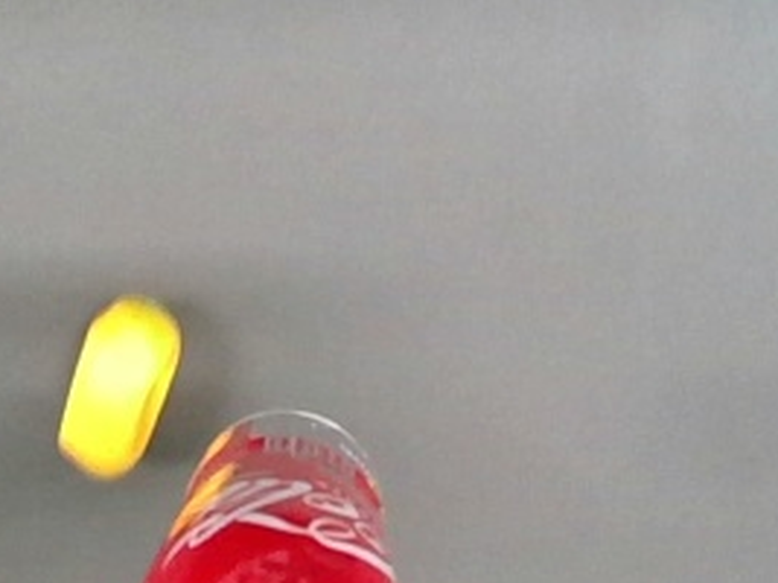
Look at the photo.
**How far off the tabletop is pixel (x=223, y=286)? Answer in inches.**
0.0 inches

